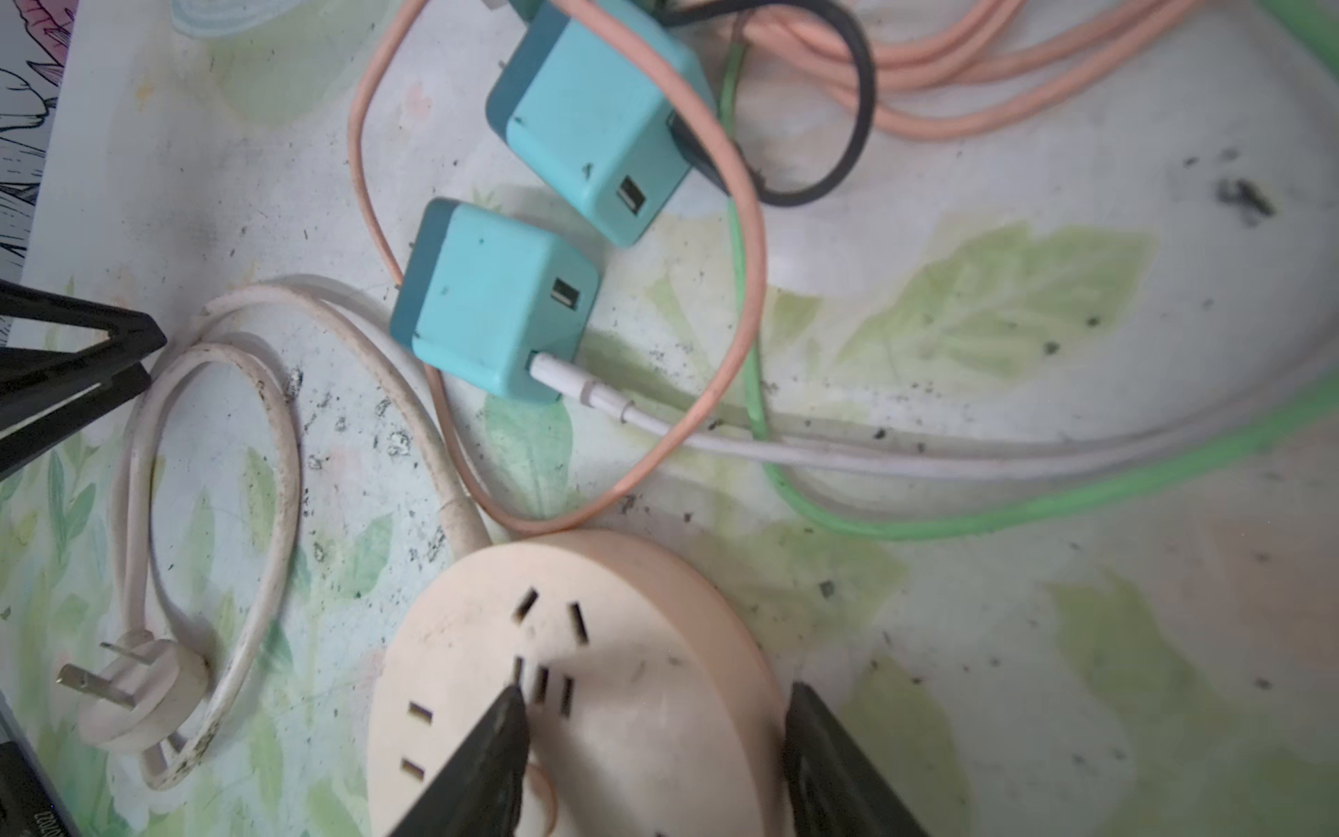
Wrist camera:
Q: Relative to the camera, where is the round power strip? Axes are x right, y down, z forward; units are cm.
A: (-1.5, 3.4, 9.6)
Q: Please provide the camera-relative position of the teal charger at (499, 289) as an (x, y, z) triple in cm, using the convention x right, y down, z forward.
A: (-3.9, -3.5, 11.6)
